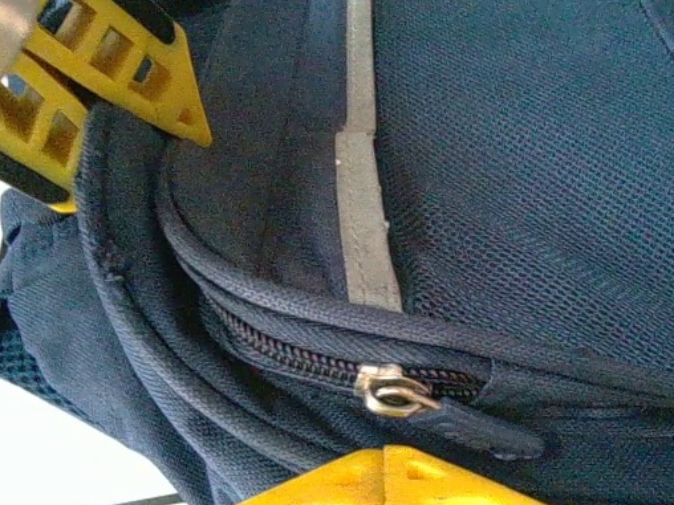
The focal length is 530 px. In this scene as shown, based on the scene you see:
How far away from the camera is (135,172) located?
0.415ft

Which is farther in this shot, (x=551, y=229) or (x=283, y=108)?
(x=283, y=108)

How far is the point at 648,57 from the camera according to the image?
0.168 m

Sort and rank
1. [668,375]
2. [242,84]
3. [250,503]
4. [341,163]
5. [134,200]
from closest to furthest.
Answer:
[250,503] → [668,375] → [134,200] → [341,163] → [242,84]

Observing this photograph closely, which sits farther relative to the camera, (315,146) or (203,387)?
(315,146)

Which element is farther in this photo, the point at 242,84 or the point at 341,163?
the point at 242,84

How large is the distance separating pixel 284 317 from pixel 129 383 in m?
0.065

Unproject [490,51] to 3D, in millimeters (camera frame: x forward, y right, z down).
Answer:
(176, 51, -67)

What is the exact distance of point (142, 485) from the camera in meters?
0.190

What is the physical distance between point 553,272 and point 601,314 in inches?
0.59

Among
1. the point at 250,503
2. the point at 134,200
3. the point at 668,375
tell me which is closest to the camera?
the point at 250,503

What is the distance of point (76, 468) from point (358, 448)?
5.53 inches

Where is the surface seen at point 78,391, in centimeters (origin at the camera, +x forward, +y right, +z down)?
(15.0, -7.3, 4.0)

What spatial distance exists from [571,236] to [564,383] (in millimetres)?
44

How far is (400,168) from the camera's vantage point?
0.488ft

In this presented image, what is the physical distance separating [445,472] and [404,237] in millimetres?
69

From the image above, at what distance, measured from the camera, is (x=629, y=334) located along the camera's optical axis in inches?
4.30

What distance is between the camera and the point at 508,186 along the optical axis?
140 mm

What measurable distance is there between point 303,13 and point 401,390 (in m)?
0.158

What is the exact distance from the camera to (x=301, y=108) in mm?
171

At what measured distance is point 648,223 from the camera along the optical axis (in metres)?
0.130

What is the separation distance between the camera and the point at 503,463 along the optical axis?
0.354 feet

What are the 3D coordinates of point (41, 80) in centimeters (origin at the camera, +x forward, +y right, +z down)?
(12.0, -6.4, -3.8)
